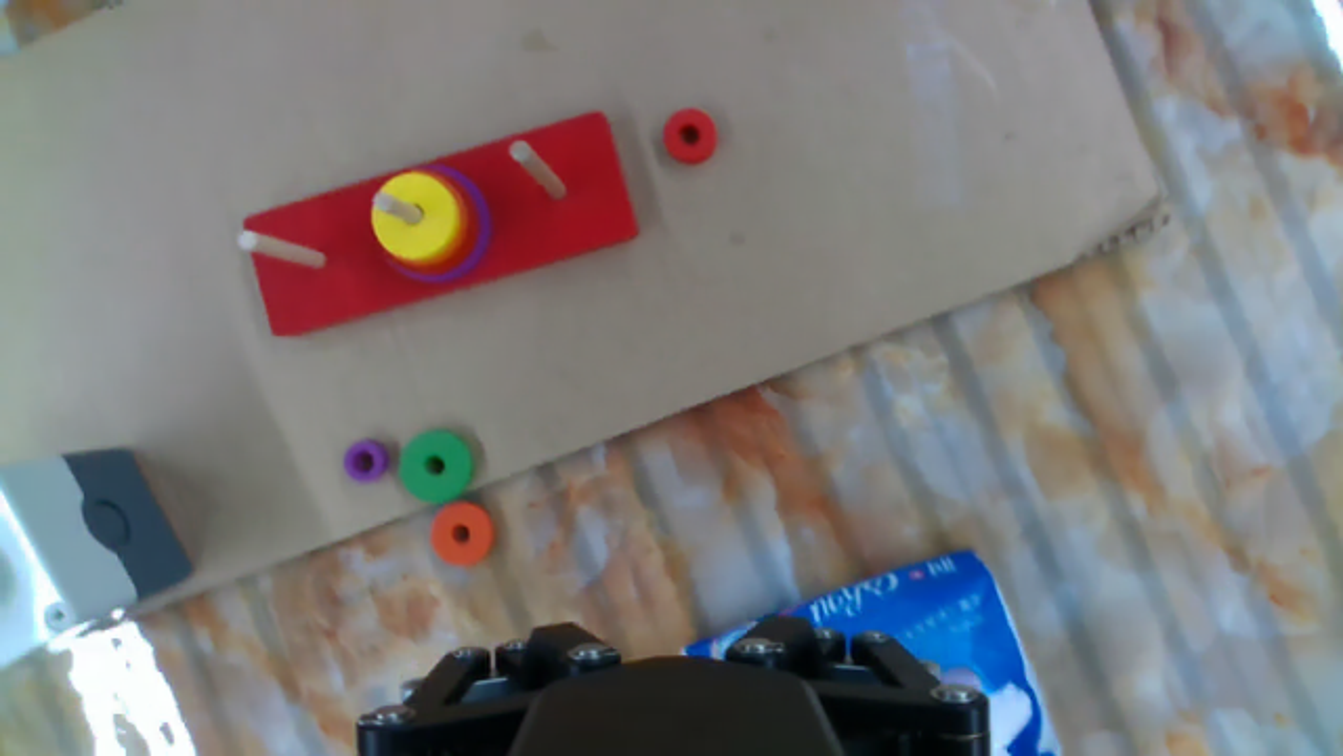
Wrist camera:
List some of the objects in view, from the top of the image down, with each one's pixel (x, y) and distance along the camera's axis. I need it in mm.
- red ring: [689, 137]; 437 mm
- cardboard sheet: [811, 181]; 435 mm
- yellow ring: [439, 234]; 407 mm
- red wooden peg base: [357, 280]; 440 mm
- purple ring: [366, 460]; 453 mm
- green ring: [435, 467]; 452 mm
- orange ring: [462, 534]; 457 mm
- white and gray box: [84, 536]; 407 mm
- blue plastic packet: [949, 612]; 396 mm

